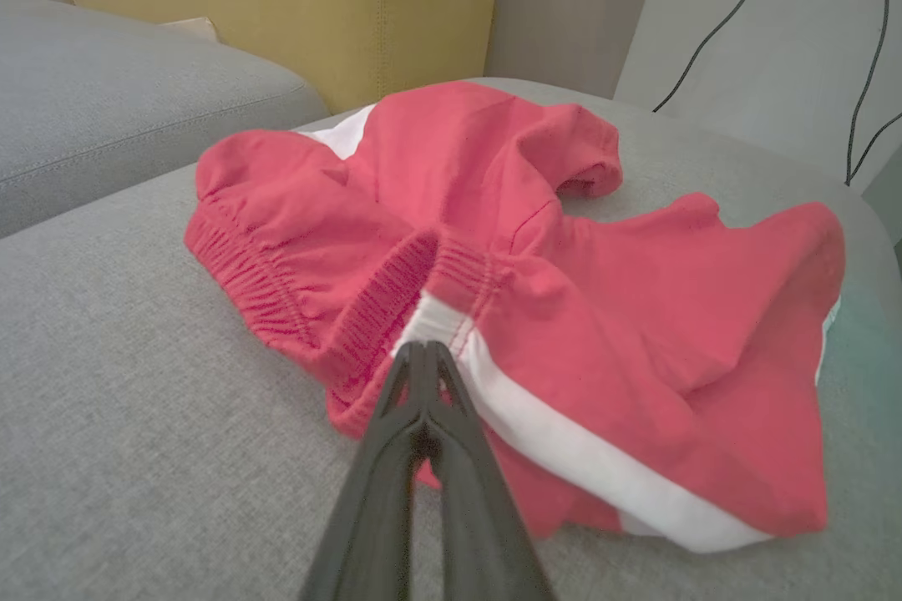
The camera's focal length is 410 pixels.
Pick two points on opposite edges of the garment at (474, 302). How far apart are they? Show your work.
True size ~ 26.7 cm
Opposite edges: (185, 241), (816, 375)
Apparent size = sqrt((816 - 185)**2 + (375 - 241)**2) = 645 px
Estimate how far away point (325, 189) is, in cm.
14.7
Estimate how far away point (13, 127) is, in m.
0.38
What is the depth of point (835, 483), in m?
0.15
